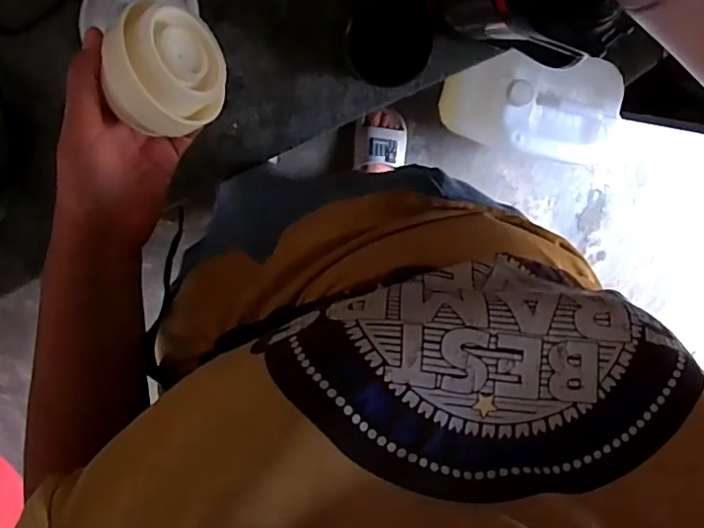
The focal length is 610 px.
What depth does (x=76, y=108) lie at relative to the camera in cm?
33.3

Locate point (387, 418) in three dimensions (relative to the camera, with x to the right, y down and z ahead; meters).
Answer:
(0.012, 0.059, 0.226)

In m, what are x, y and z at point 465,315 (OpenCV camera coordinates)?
(0.046, 0.022, 0.249)

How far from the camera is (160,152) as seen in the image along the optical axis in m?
0.41

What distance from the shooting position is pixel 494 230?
0.39 m

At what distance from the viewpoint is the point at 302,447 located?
0.21 meters

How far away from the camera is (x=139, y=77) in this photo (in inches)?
12.71

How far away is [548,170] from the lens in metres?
1.44

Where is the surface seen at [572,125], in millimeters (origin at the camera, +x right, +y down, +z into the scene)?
(413, -257, 1071)

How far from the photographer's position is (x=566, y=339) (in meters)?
0.24

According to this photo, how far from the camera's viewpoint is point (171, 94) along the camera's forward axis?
1.097 feet

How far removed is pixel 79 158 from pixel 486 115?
859mm

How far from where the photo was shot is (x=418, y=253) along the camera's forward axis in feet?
1.23
